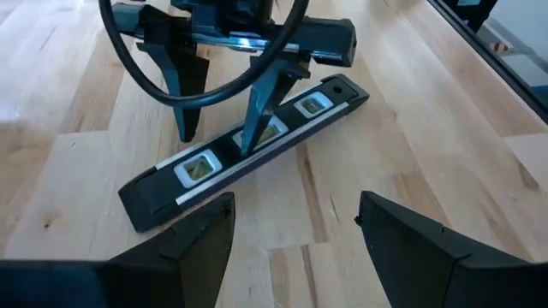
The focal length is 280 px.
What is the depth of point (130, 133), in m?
0.25
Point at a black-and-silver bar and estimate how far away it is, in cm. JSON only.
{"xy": [197, 172], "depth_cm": 21.1}
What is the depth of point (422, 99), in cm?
27.7
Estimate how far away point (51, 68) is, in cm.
30.2
